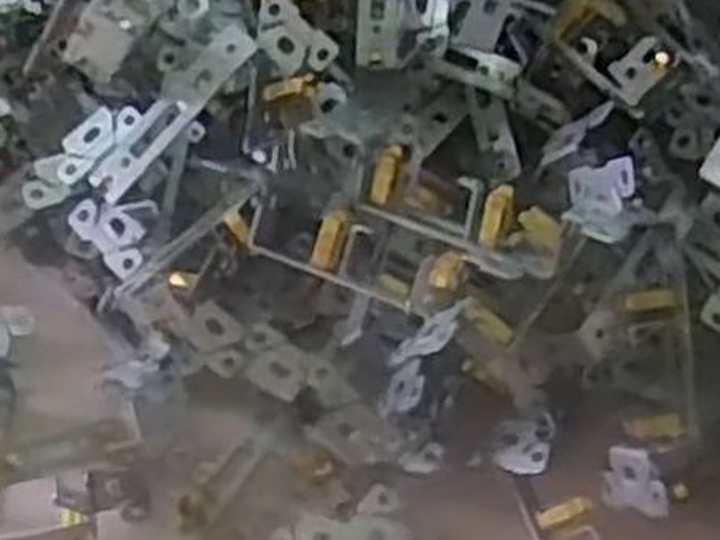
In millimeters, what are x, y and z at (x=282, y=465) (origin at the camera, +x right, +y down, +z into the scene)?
(-26, 67, 395)

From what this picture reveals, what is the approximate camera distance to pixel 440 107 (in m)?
0.439

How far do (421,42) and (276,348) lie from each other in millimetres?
116

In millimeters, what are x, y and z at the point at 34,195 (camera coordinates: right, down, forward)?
(-108, -24, 400)

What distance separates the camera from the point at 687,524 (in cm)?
37.2

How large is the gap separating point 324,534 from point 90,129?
0.157 metres

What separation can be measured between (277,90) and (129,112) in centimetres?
5.0

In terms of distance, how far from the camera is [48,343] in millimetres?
426

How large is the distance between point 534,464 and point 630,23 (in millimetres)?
159

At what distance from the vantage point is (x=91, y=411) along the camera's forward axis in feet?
1.357

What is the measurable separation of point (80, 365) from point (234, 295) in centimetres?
6.0

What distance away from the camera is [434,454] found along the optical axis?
1.226ft

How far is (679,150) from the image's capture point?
406 mm

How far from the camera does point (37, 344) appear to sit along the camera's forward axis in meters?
0.426

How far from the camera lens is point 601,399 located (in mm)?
391

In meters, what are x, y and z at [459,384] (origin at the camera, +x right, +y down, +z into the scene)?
(0.033, 0.039, 0.391)

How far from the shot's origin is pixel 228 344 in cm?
39.6

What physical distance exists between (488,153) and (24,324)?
170mm
